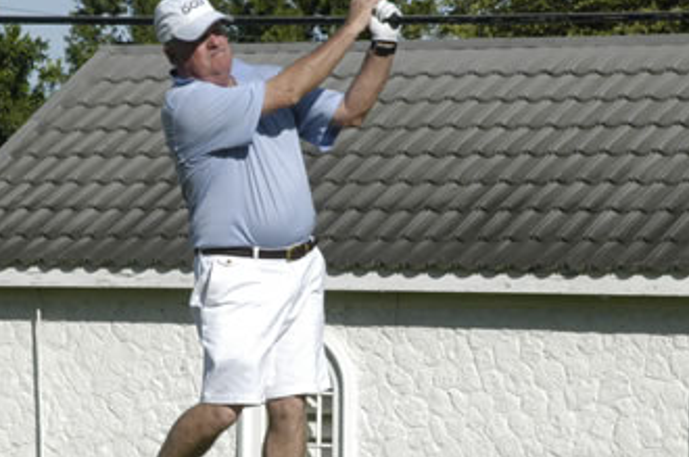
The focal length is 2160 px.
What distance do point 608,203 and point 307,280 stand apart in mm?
10061

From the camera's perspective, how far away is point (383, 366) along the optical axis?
18.1 meters

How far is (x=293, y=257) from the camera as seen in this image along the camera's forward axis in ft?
25.9

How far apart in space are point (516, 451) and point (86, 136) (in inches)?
224

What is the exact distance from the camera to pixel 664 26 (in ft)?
131

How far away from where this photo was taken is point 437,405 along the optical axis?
58.7 ft

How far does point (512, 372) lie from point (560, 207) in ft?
4.68

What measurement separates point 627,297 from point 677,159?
1.54 m

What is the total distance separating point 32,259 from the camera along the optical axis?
746 inches

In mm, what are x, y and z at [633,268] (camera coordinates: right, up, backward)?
(2237, -308, -16842)

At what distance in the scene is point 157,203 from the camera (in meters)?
19.4

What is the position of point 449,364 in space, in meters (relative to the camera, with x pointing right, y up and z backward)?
(0.87, -1.12, -17.85)

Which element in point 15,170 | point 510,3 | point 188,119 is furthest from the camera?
point 510,3

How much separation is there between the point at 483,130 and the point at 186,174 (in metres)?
11.6

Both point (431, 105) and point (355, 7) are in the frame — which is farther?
point (431, 105)

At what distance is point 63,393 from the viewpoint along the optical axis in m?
19.2

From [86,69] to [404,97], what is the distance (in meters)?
3.50

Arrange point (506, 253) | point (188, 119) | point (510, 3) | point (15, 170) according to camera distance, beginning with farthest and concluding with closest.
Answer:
point (510, 3) > point (15, 170) > point (506, 253) > point (188, 119)

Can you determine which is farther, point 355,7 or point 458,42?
point 458,42

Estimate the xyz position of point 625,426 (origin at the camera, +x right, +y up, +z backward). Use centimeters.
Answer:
(223, -158, -1729)

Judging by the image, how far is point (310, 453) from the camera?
1852 centimetres

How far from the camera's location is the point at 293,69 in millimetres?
7745
